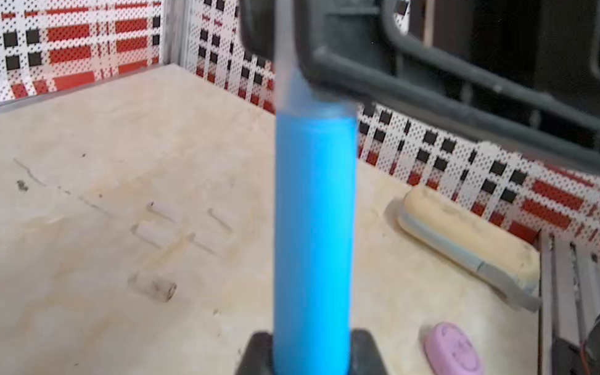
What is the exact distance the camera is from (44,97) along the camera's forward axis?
629mm

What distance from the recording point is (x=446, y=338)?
41.2cm

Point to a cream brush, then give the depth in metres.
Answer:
[465,243], 0.518 metres

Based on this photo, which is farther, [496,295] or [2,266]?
[496,295]

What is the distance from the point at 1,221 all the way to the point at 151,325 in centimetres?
19.2

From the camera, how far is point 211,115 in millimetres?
682

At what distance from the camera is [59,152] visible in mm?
526

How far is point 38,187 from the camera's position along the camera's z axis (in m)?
0.475

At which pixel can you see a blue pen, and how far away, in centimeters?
(311, 243), 6.6 centimeters

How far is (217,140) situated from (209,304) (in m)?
0.277

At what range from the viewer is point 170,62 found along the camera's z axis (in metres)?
0.846

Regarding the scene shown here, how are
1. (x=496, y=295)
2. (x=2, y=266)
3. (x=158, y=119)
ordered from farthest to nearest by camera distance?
(x=158, y=119), (x=496, y=295), (x=2, y=266)

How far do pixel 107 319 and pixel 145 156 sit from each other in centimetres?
23.4

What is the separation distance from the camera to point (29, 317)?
1.199ft

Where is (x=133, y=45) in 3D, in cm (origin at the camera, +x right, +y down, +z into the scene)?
(-31.6, -25.3, 76.4)

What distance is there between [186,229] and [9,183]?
20.1cm

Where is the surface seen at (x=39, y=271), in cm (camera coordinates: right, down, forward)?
(-23.7, 6.9, 39.8)

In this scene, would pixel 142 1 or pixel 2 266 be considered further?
pixel 142 1

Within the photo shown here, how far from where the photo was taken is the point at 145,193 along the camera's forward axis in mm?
507
